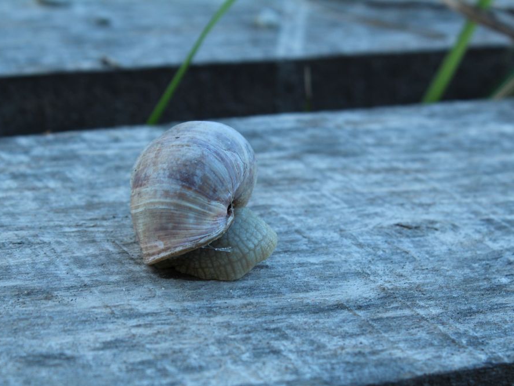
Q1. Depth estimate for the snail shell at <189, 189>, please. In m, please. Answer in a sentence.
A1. The range from the camera to the snail shell at <189, 189> is 0.268 meters.

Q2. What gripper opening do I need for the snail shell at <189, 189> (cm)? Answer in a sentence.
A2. The snail shell at <189, 189> is approximately 4.0 centimeters in width.

